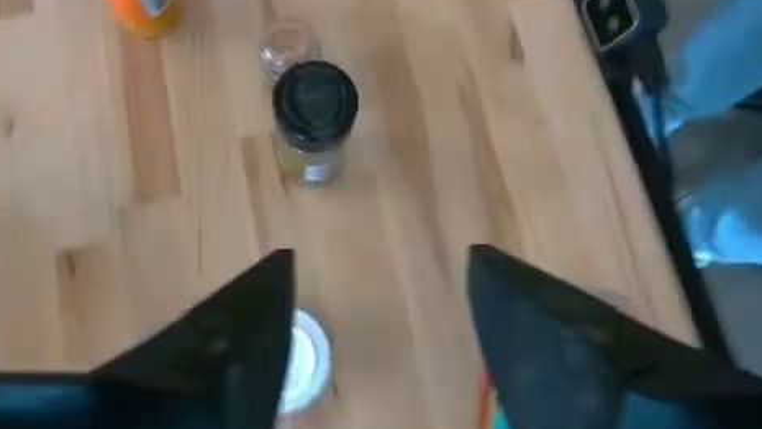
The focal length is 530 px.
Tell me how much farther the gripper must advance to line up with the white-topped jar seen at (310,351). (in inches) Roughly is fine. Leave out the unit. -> 7
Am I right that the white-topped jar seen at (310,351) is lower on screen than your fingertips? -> yes
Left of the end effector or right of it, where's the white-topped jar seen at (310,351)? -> left
